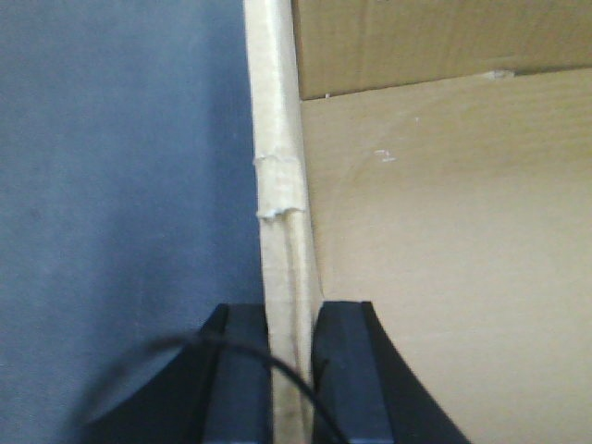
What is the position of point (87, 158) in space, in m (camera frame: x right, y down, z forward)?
(-0.194, -0.043, 0.448)

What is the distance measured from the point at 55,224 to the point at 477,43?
1.243 ft

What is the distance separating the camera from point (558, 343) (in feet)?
0.88

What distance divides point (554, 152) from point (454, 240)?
0.315 feet

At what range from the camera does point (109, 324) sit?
0.37m

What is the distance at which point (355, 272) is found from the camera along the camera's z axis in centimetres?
28.4

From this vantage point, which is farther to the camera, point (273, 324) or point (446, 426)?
point (273, 324)

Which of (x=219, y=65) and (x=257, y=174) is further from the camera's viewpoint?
(x=219, y=65)

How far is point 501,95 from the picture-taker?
327mm

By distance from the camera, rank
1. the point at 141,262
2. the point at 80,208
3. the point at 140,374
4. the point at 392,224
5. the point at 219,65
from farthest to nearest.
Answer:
the point at 219,65 → the point at 80,208 → the point at 141,262 → the point at 140,374 → the point at 392,224

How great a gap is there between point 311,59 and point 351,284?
144mm

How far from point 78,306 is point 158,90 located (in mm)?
227

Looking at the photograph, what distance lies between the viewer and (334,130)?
325mm

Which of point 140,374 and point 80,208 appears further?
point 80,208

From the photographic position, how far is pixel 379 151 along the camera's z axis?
0.32 meters

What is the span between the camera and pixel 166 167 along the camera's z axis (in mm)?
438

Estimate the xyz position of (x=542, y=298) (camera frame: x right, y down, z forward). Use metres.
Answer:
(0.155, 0.058, 0.277)

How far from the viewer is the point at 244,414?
2.91 inches

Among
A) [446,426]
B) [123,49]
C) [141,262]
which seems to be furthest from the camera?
[123,49]

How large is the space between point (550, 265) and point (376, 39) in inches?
6.92

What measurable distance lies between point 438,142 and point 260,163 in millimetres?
244

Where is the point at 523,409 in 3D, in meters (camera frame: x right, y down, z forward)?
(0.132, 0.115, 0.255)

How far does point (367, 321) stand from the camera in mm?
98
